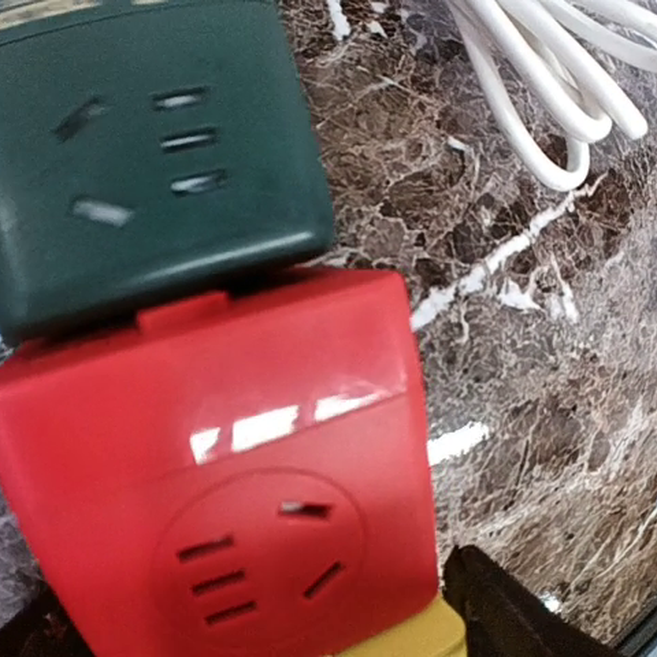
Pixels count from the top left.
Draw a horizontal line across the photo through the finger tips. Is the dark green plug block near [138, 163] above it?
Yes.
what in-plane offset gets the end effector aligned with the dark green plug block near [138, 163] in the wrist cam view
2.1 cm left and 8.4 cm up, roughly.
